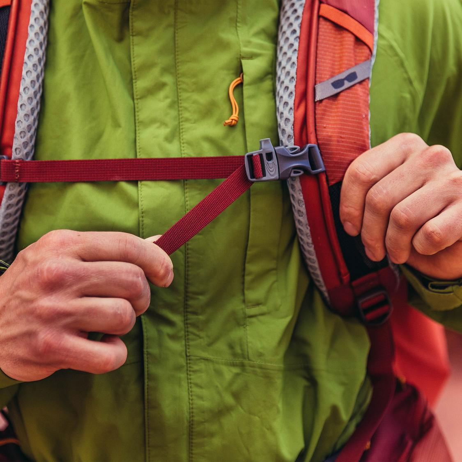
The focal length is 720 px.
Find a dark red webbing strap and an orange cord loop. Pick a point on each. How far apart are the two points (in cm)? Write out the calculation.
Dark red webbing strap: at (205, 211), depth: about 55.2 cm
Orange cord loop: at (233, 102), depth: about 58.0 cm
Gap in the image plane: about 9.1 cm
Depth gap = 58.0 - 55.2 = 2.8 cm
Straight-line distance = sqrt(gap in the image plane^2 + depth gap^2) = sqrt(9.1^2 + 2.8^2) = 9.5 cm
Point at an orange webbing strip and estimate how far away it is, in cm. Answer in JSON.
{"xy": [347, 23], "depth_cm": 56.9}
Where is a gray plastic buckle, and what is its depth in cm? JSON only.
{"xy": [284, 161], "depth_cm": 55.6}
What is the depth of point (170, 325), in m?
0.585
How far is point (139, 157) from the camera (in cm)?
57.8
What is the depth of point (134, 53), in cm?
58.6
